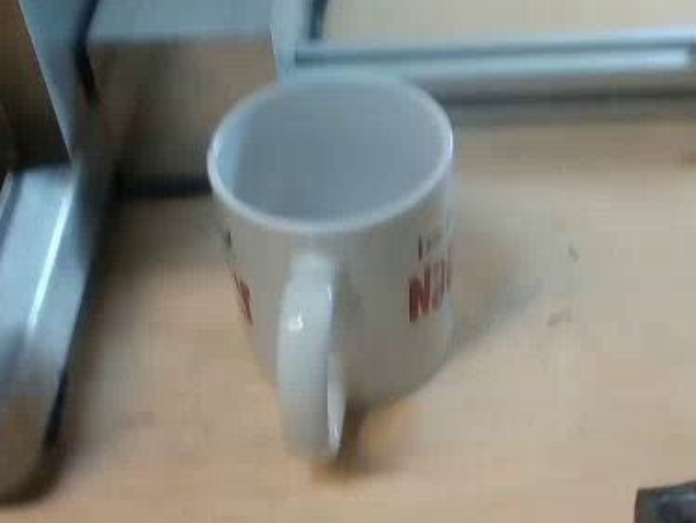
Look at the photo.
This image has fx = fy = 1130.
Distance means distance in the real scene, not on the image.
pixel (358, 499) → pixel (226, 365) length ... 8 cm
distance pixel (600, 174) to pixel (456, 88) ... 7 cm
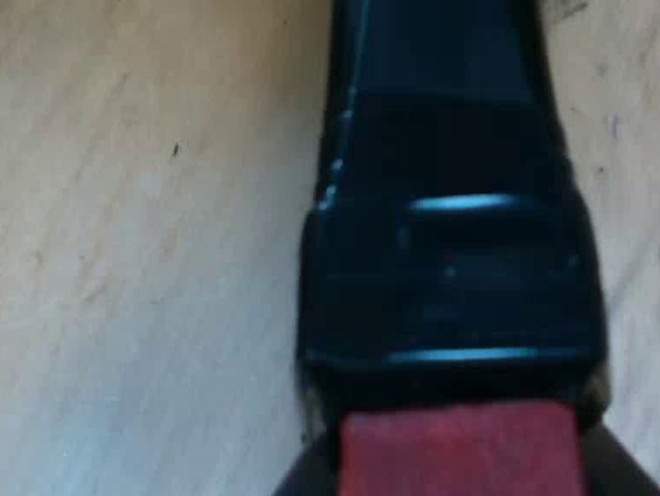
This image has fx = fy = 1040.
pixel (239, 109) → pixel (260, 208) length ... 3 cm
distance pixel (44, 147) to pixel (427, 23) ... 18 cm
